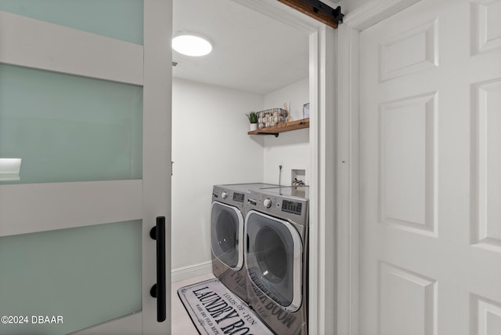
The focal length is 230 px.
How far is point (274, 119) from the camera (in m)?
2.629
